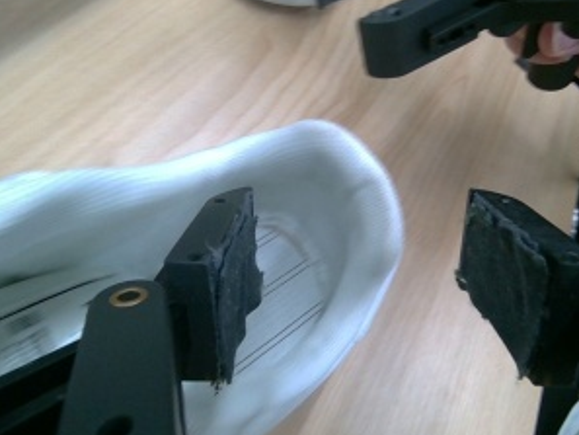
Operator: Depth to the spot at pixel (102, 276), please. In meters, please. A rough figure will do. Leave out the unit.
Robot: 0.18
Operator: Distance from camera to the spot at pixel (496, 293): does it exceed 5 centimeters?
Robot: Yes
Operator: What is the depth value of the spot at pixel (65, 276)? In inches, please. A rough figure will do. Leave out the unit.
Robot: 7
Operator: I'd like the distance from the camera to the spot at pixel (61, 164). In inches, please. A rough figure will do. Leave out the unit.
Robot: 8
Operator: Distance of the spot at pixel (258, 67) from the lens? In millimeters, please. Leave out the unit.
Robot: 257
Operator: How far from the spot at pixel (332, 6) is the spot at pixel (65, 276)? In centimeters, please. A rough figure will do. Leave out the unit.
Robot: 25
